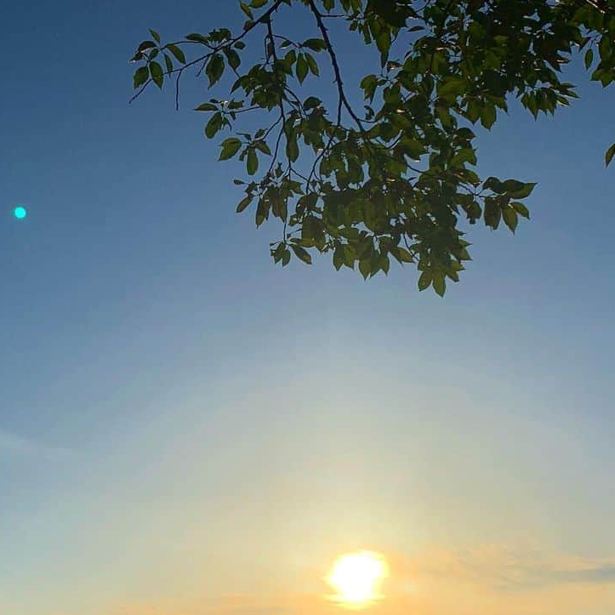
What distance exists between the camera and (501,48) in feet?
39.2

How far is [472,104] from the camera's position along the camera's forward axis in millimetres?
12205

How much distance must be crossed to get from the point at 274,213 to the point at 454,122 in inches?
115

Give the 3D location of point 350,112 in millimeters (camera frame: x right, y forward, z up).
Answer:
(623, 12114, 2726)

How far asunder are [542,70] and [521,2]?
1750 mm

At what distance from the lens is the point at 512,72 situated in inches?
496

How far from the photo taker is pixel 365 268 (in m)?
12.2

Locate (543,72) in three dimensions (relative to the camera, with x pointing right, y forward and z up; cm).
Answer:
(353, 1267, 349)

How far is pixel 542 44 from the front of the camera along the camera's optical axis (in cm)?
1171

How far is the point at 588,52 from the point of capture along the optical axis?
11.8 meters

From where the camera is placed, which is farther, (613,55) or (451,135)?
(451,135)

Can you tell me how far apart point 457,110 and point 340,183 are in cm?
215

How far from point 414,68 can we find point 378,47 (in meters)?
0.73

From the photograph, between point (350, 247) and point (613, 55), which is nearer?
point (613, 55)

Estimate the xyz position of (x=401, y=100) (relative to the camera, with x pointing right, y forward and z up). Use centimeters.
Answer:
(134, 1219, 292)

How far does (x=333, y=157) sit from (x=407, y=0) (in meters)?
2.35

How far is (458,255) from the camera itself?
11.6m

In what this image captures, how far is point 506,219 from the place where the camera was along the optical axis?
432 inches

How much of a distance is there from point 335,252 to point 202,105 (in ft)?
9.00

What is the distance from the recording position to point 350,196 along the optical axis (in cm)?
1211
